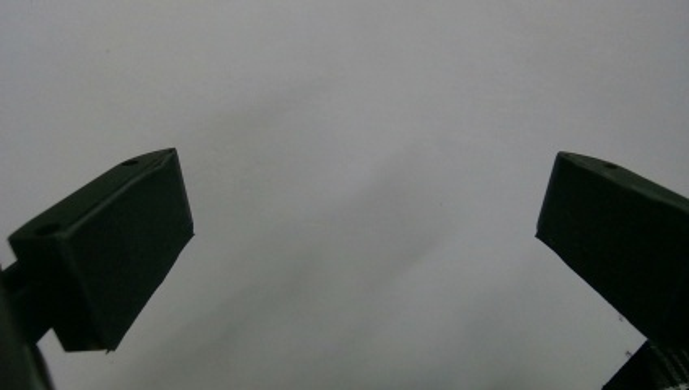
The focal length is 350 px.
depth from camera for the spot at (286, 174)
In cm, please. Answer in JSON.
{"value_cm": 16.8}

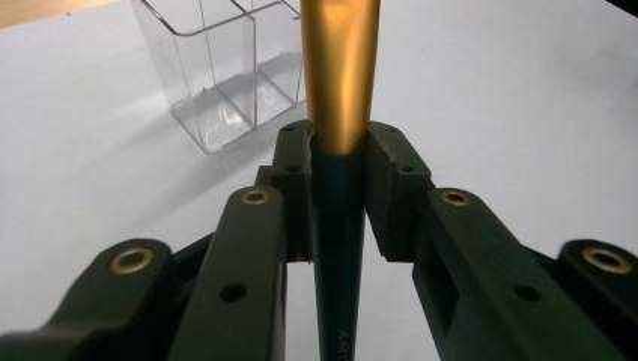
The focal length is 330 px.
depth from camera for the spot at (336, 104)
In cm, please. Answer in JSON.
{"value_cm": 9.7}

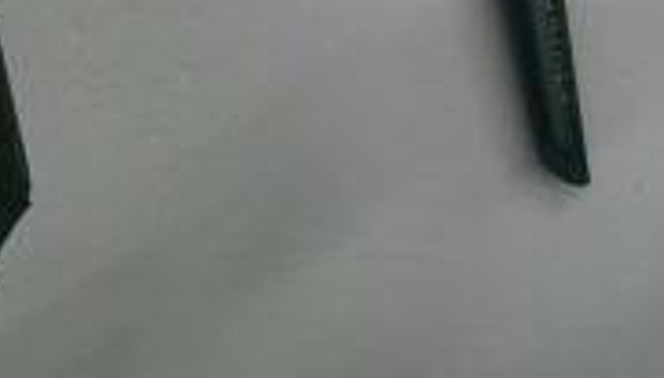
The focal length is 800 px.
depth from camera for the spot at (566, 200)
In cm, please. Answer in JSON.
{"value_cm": 15.1}

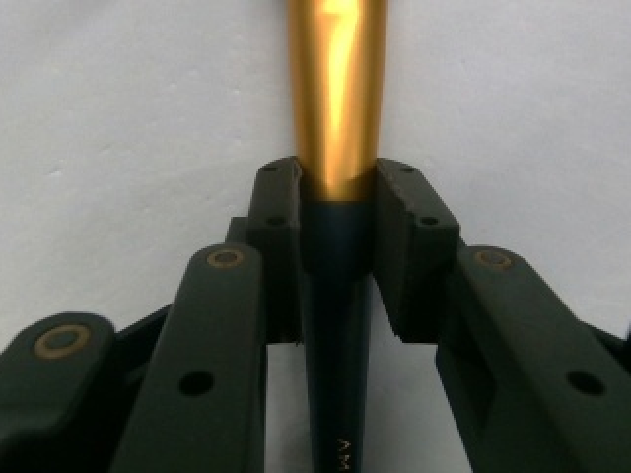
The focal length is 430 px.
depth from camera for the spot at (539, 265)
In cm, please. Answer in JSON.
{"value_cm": 11.0}

